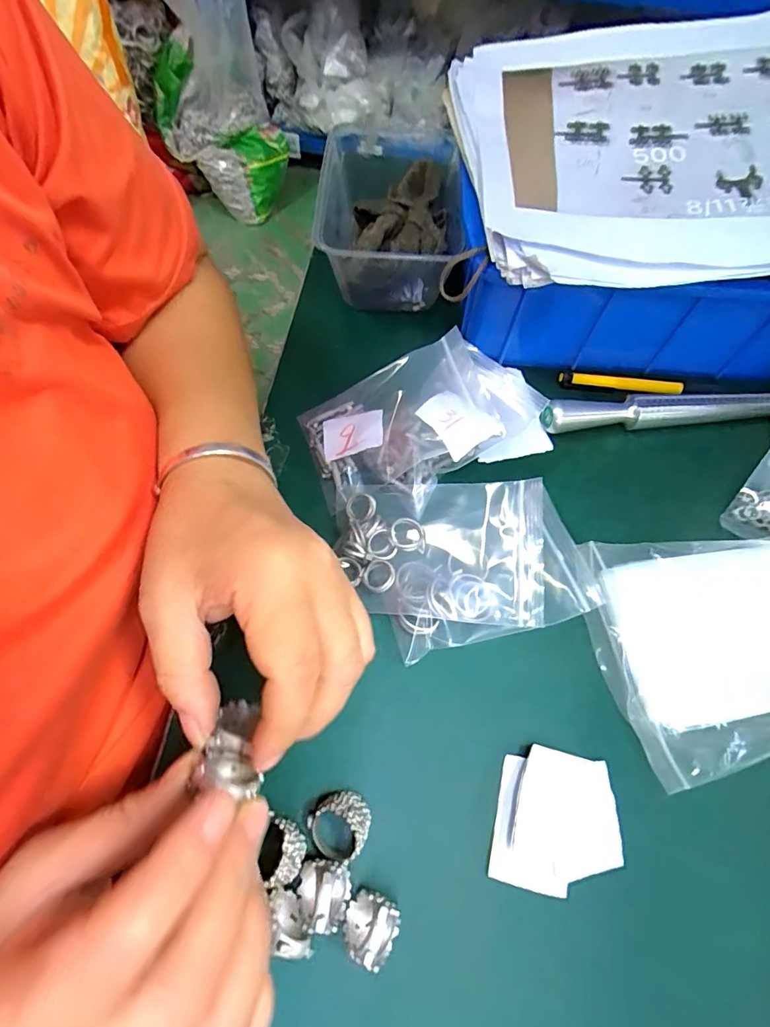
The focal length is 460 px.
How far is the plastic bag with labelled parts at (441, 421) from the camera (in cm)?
29.6
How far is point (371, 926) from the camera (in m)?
0.183
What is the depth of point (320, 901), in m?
0.186
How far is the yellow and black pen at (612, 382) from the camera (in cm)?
34.1
